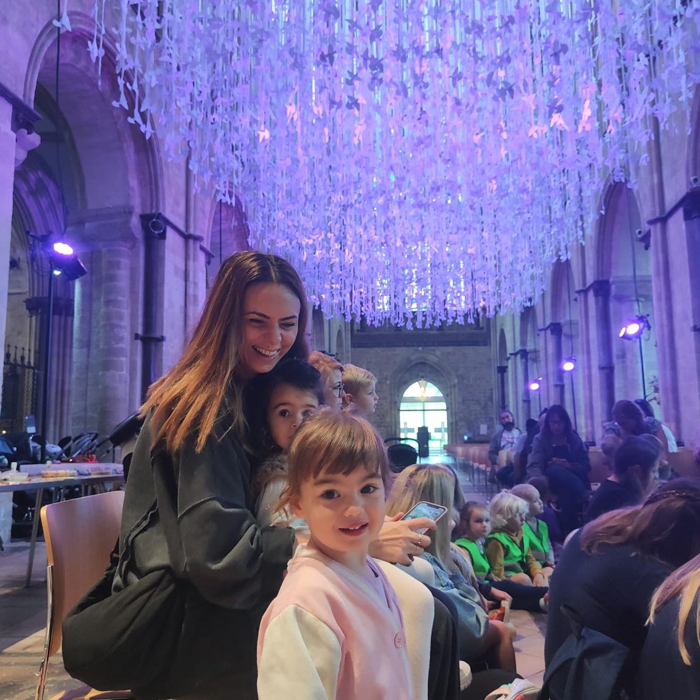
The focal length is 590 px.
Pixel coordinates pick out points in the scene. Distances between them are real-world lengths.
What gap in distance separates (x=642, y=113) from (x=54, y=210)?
32.5 ft

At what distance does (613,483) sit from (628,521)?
5.61 feet

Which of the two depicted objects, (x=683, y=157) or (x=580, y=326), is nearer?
(x=683, y=157)

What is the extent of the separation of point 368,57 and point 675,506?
170 inches

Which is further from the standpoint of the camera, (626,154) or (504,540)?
(626,154)

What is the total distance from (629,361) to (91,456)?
29.7 feet

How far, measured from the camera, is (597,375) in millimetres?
10688

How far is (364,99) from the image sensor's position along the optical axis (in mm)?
5539

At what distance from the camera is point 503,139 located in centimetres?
612

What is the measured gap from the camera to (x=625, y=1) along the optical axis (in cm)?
425

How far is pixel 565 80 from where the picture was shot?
514 cm

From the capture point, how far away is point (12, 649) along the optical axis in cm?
269

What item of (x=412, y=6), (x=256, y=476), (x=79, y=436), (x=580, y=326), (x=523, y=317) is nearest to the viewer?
(x=256, y=476)

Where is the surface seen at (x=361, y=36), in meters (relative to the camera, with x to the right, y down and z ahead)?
(0.09, -2.48, 4.70)

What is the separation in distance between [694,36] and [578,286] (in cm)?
645

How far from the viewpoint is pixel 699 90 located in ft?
20.2

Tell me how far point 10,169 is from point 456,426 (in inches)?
832

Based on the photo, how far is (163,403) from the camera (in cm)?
103

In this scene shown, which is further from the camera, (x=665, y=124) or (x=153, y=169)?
(x=153, y=169)

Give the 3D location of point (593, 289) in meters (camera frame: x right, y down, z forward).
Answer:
(4.37, -1.09, 10.66)

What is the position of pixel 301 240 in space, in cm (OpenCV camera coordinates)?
(-71, -158, 858)

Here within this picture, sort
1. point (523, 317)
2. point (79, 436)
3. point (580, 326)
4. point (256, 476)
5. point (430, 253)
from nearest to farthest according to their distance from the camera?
1. point (256, 476)
2. point (79, 436)
3. point (430, 253)
4. point (580, 326)
5. point (523, 317)

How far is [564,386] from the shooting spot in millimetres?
14172
